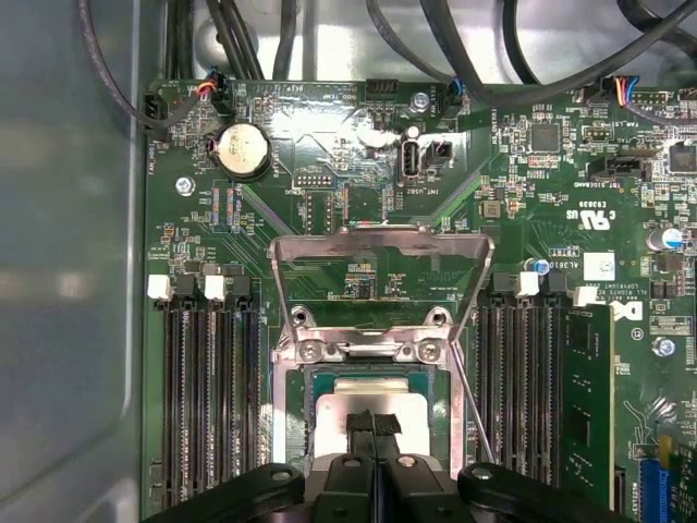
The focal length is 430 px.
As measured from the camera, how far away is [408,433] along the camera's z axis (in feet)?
0.539

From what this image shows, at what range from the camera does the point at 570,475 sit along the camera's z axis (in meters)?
0.165

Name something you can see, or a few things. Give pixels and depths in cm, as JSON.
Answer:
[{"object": "green motherboard", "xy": [327, 185], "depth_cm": 17.7}]

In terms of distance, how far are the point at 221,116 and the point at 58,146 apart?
6.6cm

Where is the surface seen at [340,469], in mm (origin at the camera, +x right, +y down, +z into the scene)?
(-2, 51, 109)

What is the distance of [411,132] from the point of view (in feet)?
0.547

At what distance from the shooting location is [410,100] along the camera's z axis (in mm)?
179

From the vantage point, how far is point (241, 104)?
6.97 inches

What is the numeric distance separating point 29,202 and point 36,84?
33mm

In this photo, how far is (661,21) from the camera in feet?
0.541

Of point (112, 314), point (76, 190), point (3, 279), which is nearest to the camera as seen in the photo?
point (3, 279)

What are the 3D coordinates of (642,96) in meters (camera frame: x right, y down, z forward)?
(0.124, -0.072, 0.180)

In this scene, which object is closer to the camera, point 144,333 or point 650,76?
point 144,333

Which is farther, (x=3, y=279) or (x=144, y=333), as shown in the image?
(x=144, y=333)

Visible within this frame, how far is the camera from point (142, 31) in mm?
175

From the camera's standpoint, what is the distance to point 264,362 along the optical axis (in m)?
0.174

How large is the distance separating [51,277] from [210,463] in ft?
0.313

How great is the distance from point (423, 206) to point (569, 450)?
0.112 meters
